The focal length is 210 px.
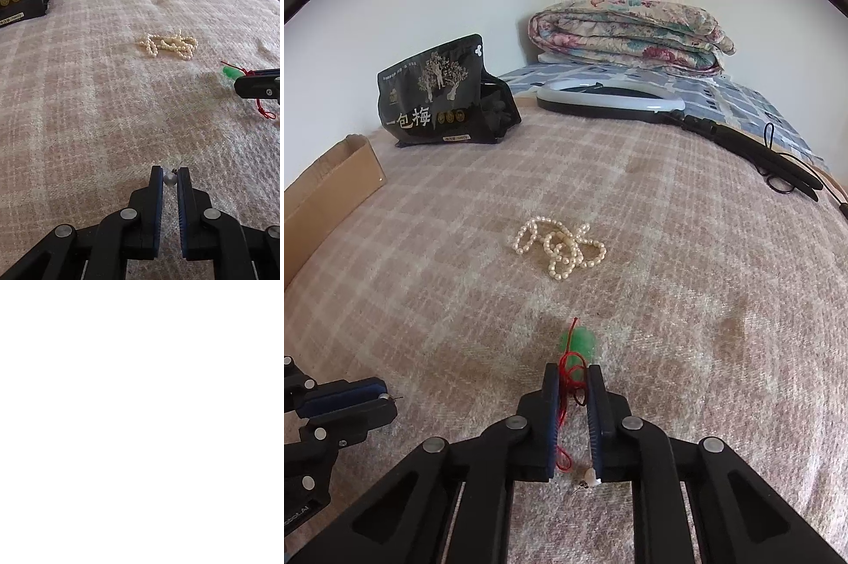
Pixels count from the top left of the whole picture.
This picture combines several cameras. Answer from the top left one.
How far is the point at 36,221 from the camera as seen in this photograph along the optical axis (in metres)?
0.12

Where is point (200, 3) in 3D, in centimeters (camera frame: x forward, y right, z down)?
(27.3, 9.1, -21.8)

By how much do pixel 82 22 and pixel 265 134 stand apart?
0.24 meters

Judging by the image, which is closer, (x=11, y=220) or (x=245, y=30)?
(x=11, y=220)

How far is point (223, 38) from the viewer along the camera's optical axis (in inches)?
8.56

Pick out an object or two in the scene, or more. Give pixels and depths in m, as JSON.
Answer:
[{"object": "pendant", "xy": [230, 72], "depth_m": 0.177}, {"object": "pearl earring", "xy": [170, 179], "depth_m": 0.126}]

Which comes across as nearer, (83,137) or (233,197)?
(233,197)

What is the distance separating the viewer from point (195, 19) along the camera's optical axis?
0.775 feet

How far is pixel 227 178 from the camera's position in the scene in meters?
0.13

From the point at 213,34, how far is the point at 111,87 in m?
0.15

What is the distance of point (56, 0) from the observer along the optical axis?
27.3cm

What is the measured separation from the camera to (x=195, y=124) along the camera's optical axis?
0.505 feet

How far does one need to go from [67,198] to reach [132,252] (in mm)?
70

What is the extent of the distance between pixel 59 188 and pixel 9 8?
0.896 ft

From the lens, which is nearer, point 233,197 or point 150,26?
point 233,197

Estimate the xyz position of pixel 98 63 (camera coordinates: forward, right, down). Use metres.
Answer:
(0.189, -0.041, -0.072)

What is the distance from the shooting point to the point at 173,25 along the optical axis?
225mm

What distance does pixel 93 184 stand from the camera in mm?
131
